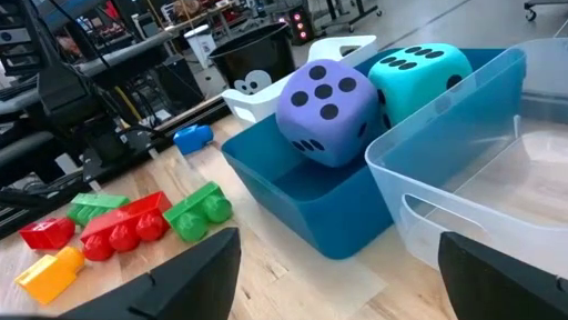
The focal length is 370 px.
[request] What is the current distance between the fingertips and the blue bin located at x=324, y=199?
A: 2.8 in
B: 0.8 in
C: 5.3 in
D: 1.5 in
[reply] C
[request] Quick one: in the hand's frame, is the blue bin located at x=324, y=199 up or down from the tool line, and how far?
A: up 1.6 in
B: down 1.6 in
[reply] B
